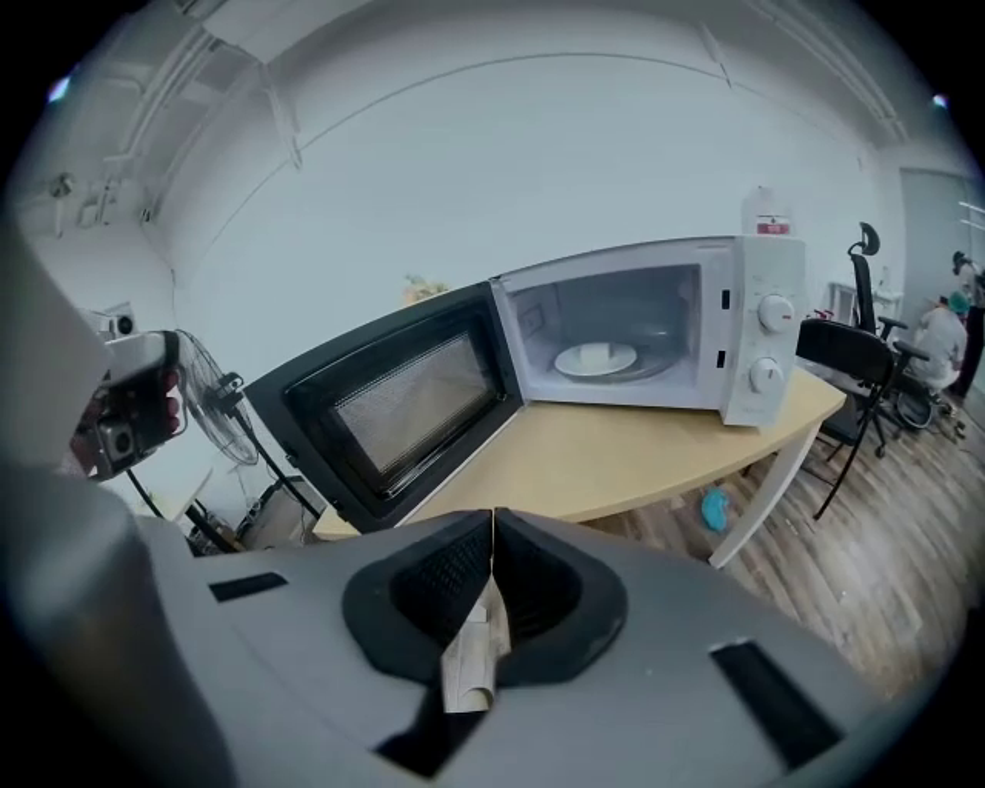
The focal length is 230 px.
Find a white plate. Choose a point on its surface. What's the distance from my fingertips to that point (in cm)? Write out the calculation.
Where the fingertips would meet: pixel (479, 504), depth ≈ 10.7 cm
White plate: pixel (590, 359), depth ≈ 41.4 cm
Ahead = object depth − fingertip depth = 41.4 − 10.7 = 30.7 cm
Right of the fingertips ≈ 18.8 cm
Down from the fingertips ≈ -11.9 cm
Straight-line distance = √(ahead² + right² + down²) = √(30.7² + 18.8² + (-11.9)²) = 37.9 cm
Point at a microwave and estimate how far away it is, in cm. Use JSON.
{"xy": [380, 411], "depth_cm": 25.9}
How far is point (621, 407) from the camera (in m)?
0.368
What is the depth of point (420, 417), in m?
0.303
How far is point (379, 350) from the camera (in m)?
0.242
